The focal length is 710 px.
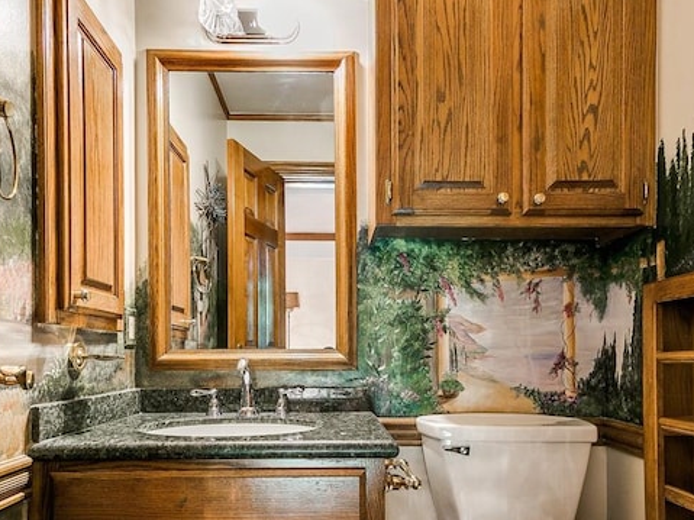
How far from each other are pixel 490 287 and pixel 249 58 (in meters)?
1.02

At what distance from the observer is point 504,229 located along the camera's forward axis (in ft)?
6.44

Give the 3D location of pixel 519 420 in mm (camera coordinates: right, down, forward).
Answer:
(506, 472, 2057)

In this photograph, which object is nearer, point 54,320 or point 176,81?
point 54,320

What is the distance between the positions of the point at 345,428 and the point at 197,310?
68 centimetres

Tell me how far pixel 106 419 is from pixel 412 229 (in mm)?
967

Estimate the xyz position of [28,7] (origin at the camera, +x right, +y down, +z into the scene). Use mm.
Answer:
(-662, -524, 1491)

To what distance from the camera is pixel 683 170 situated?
67.3 inches

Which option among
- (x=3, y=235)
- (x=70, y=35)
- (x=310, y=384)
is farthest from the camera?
(x=310, y=384)

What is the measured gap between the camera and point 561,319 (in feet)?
7.07

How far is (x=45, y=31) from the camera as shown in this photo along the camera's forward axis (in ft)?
4.99

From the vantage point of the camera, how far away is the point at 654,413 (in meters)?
1.73

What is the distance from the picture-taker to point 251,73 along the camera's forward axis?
2.21m

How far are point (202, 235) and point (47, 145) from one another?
0.72m

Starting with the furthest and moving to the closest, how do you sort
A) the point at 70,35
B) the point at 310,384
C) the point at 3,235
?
the point at 310,384, the point at 70,35, the point at 3,235

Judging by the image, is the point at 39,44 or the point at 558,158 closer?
the point at 39,44

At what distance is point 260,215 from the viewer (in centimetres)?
218

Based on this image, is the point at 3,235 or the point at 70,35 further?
the point at 70,35

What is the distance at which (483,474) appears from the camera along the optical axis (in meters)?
1.84

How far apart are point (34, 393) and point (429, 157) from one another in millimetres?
1091

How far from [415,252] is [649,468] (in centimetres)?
88

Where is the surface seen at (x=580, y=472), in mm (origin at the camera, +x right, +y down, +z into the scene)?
(623, 569, 1866)

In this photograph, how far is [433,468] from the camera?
1.95 m
